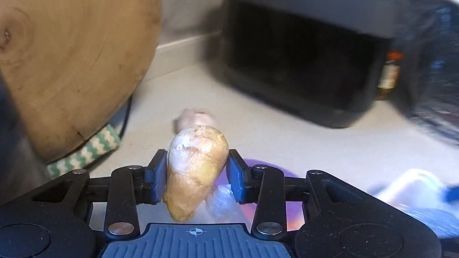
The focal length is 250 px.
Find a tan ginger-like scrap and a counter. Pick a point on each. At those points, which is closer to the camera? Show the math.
Tan ginger-like scrap: at (194, 169), depth ≈ 12.2 cm
Counter: at (261, 135), depth ≈ 34.5 cm
Comparison: 12.2 < 34.5
Answer: tan ginger-like scrap
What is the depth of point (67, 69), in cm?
23.9
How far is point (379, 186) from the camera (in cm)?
24.7
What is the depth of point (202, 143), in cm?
12.9
